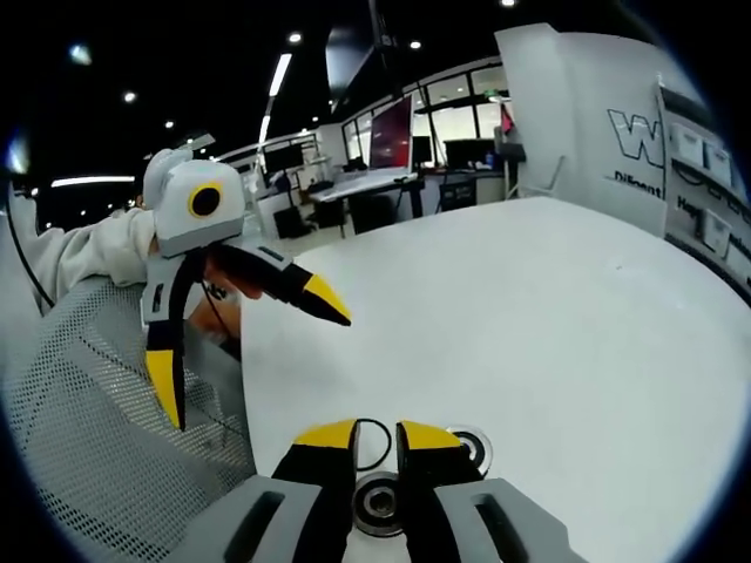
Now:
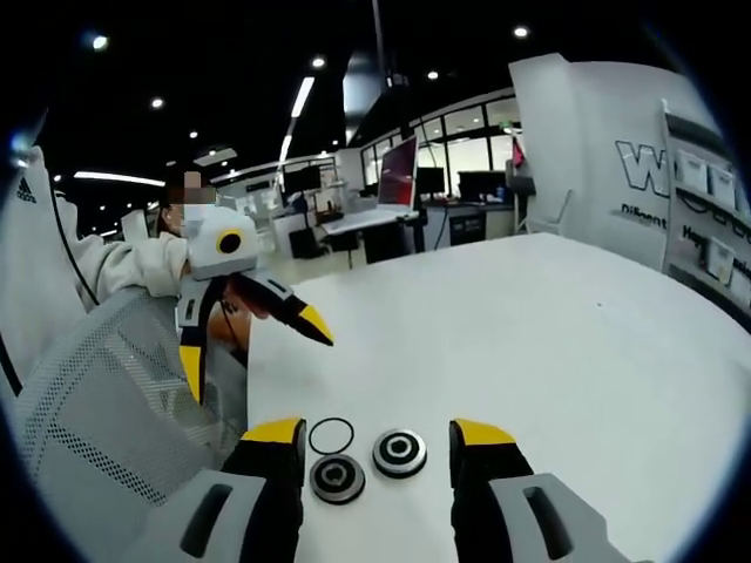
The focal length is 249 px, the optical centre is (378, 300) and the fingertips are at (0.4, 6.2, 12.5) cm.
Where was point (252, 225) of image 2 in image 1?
[236, 177]
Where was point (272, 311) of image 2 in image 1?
[268, 288]
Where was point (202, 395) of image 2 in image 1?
[183, 409]
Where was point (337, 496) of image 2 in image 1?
[389, 530]
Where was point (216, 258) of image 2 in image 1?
[189, 225]
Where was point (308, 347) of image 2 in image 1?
[312, 330]
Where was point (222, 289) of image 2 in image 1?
[201, 267]
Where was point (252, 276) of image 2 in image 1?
[238, 244]
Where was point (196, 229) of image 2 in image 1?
[161, 189]
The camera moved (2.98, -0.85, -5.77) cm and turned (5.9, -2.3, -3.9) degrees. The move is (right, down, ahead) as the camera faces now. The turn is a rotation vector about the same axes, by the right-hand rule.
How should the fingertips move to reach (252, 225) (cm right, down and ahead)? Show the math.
Match in image 1: (236, 177)
Lens distortion: too large to triangulate
Depth by eye: about 21.9 cm
Right of the camera: about -12.5 cm
Down from the camera: about -7.5 cm
From the fingertips = (right, down, depth) - fingertips = (-12.5, -7.5, 21.9) - (0.4, 6.2, 12.5) = (-12.9, -13.7, 9.4) cm
If I closed now, would that point be between the fingertips? no
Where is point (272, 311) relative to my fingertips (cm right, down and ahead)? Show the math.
Match in image 1: (268, 288)
Lens distortion: small
Corrected for the turn = (268, 288) rotated by (-5.9, 2.3, 3.9) degrees = (280, 307)
Shift in x = 280 - 272 = 8 px, too small to triangulate
Depth by eye: about 25.4 cm
Right of the camera: about -11.5 cm
Down from the camera: about 1.2 cm
From the fingertips = (right, down, depth) - fingertips = (-11.5, 1.2, 25.4) - (0.4, 6.2, 12.5) = (-11.9, -5.0, 12.9) cm
If I closed now, would that point be between the fingertips? no
